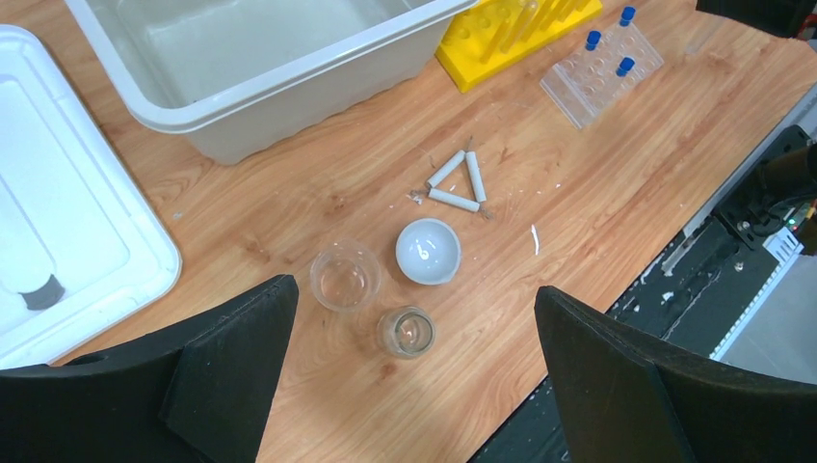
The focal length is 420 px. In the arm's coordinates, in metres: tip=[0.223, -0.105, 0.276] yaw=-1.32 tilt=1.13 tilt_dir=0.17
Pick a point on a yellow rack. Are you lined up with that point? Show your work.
Yellow rack: pixel (503, 29)
Going straight down, the gripper lands at: (369, 320)
Gap right in the picture ≈ 0.118 m
Gap up in the picture ≈ 0.296 m
Picture right, in the arm's axes = (cos(yaw), sin(yaw)) = (cos(-1.32), sin(-1.32)) = (0.248, -0.969)
Picture up, in the arm's axes = (-sin(yaw), cos(yaw)) = (0.969, 0.248)
Move = gap right × picture right + gap up × picture up = 0.118 × (0.248, -0.969) + 0.296 × (0.969, 0.248) = (0.316, -0.041) m
Goal = tip + move = (0.223, -0.105) + (0.316, -0.041) = (0.539, -0.146) m
Distance to move = √(0.316² + (-0.041)²) = 0.319 m
Lined up (within 0.02 m)? 0.319 ≥ 0.02, so no
